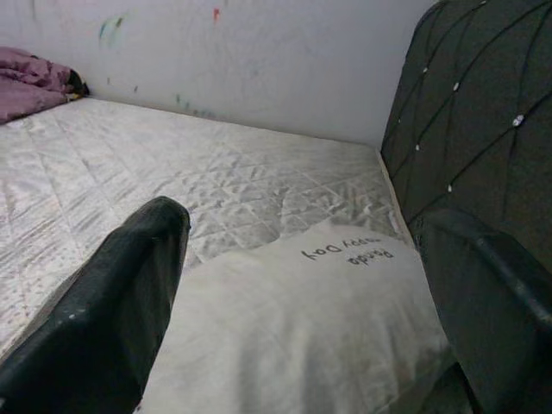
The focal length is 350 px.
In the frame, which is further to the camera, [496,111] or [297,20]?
[297,20]

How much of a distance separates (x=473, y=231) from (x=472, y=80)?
709 mm

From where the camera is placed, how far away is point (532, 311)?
6.0 centimetres

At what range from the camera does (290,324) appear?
36.6 centimetres

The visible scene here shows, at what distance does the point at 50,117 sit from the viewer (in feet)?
3.972

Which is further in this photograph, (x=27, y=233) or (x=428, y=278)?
(x=27, y=233)

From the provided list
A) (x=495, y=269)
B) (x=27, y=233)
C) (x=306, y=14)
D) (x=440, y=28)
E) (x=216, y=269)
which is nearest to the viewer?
(x=495, y=269)

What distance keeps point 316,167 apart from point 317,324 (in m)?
0.796

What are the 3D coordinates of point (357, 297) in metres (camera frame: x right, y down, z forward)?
(0.095, 0.110, 0.415)

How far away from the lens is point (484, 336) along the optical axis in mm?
73

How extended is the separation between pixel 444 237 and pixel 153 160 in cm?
102.4

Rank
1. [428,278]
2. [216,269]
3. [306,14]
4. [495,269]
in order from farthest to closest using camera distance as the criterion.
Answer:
[306,14], [216,269], [428,278], [495,269]

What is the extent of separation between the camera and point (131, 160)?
3.288 ft

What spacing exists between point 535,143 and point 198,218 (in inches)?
24.72

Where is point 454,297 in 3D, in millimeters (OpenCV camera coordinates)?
(43, 22, 84)

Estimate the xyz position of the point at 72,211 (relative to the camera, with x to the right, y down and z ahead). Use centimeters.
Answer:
(-44.1, 1.6, 76.0)

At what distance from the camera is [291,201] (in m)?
0.930

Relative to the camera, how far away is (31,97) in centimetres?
127.1

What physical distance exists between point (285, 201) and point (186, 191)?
10.03 inches

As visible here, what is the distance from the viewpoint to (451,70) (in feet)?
2.519

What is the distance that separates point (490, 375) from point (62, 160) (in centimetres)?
109.5

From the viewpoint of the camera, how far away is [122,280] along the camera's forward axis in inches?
2.48

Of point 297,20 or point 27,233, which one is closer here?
point 27,233
